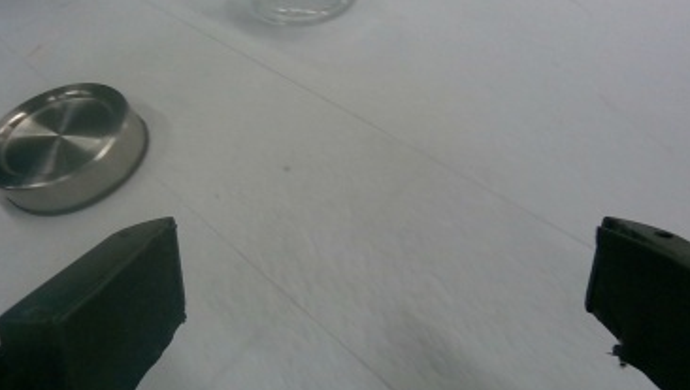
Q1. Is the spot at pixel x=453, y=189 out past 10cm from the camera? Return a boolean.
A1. True

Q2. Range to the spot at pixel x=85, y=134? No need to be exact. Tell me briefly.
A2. From the viewpoint of this photo, the spot at pixel x=85, y=134 is 20cm away.

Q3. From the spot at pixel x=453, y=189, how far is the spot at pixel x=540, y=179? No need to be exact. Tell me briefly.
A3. The distance of the spot at pixel x=453, y=189 from the spot at pixel x=540, y=179 is about 4cm.

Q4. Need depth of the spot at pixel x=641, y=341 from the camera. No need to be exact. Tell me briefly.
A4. The estimated depth of the spot at pixel x=641, y=341 from the camera is 7cm.

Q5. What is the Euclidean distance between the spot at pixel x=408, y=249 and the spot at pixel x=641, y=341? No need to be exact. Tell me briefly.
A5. The straight-line distance between the spot at pixel x=408, y=249 and the spot at pixel x=641, y=341 is 10cm.

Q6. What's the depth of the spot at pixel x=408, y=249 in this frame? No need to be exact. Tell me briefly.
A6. Seen from the camera, the spot at pixel x=408, y=249 lies at a depth of 17cm.

